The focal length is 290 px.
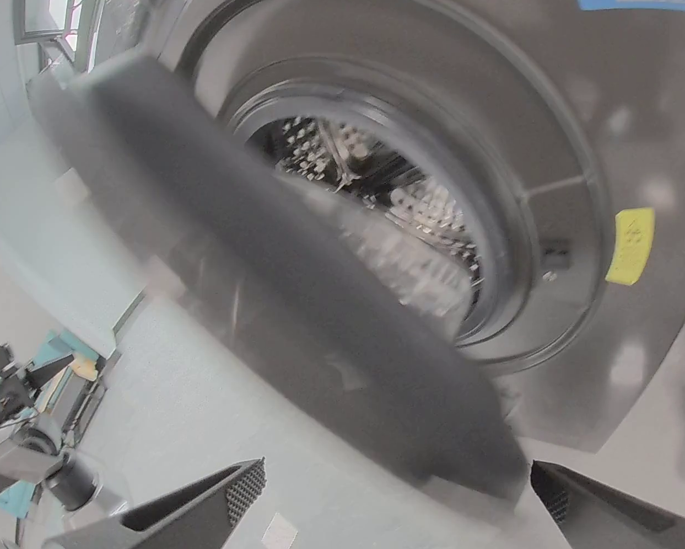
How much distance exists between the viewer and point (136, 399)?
1.542 m

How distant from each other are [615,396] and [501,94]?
30.1 centimetres

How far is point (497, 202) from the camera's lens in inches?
6.41

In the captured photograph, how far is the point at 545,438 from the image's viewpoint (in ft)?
1.217

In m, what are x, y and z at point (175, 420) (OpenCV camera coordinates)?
(-0.783, 0.624, 1.124)

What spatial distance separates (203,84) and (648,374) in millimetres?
458

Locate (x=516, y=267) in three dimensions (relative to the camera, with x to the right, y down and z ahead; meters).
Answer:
(0.126, -0.009, 0.187)

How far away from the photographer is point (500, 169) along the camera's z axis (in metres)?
0.146

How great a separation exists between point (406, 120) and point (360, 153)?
455mm

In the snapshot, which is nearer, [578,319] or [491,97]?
[491,97]

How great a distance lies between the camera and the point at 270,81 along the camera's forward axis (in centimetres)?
18.7

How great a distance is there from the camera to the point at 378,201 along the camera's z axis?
0.640 m

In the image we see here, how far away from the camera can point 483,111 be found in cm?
12.7

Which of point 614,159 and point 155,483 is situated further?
point 155,483

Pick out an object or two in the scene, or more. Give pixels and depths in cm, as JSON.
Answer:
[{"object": "drum", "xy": [377, 195], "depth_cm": 63.4}]

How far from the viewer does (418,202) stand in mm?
565

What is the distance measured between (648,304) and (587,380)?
129 millimetres

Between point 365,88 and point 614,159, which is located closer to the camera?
point 614,159
